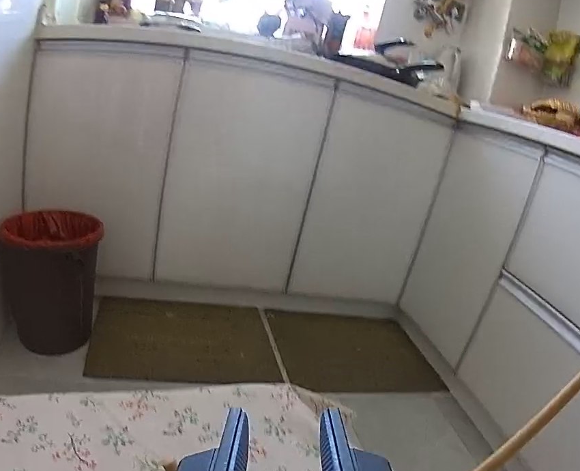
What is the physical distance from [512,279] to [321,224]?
56.2cm

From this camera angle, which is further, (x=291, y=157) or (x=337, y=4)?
(x=337, y=4)

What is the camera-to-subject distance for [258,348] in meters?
1.12

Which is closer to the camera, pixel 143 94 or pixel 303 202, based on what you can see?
pixel 143 94

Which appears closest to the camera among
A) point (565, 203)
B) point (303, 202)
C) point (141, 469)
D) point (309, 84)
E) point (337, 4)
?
point (141, 469)

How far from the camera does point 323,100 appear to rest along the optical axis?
3.619ft

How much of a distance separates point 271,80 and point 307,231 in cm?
45.0

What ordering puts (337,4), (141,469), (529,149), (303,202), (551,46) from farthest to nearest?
1. (337,4)
2. (551,46)
3. (303,202)
4. (529,149)
5. (141,469)

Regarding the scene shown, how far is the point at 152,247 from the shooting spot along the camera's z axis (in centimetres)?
114.5

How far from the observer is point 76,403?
441mm

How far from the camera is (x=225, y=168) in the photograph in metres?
1.11

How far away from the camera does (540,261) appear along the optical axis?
841 millimetres

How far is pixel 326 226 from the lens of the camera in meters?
1.24

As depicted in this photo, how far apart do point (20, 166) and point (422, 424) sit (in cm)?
125.3

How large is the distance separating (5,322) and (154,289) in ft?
1.50

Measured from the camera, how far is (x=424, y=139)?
3.958 ft

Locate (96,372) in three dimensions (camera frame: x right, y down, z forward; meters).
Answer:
(-0.455, 0.303, 0.871)

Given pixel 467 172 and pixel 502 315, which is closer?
pixel 502 315

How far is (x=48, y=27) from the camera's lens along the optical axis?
84.4 centimetres

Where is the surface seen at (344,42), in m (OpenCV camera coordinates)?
(0.218, -0.798, 1.587)

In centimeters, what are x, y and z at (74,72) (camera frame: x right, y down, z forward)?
(-53.6, -44.2, 92.2)

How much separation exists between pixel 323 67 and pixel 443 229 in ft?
1.93

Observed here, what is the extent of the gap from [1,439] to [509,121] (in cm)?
121.0
